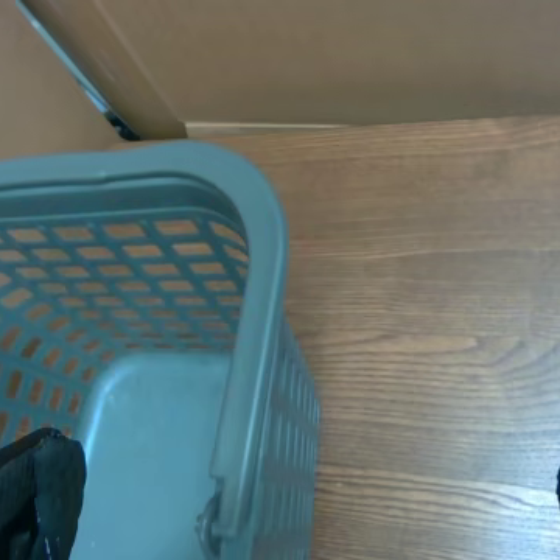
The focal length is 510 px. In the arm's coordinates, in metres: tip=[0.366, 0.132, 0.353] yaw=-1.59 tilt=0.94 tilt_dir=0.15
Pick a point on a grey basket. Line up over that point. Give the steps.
Grey basket: at (39, 301)
Spot straight below the gripper: (412, 519)
Offset right in the image ≈ -0.273 m
Offset up in the image ≈ 0.152 m
Image right, in the arm's axes = (cos(yaw), sin(yaw)) = (cos(-1.59), sin(-1.59)) = (-0.019, -1.000)
Image up, in the arm's axes = (-sin(yaw), cos(yaw)) = (1.000, -0.019)
Move = offset right × image right + offset up × image up = -0.273 × (-0.019, -1.000) + 0.152 × (1.000, -0.019) = (0.157, 0.270) m
Target = tip + move = (0.366, 0.132) + (0.157, 0.270) = (0.523, 0.402) m
Distance to move = √(0.157² + 0.270²) = 0.312 m
Lined up before moving (within 0.02 m)? 0.312 ≥ 0.02, so no
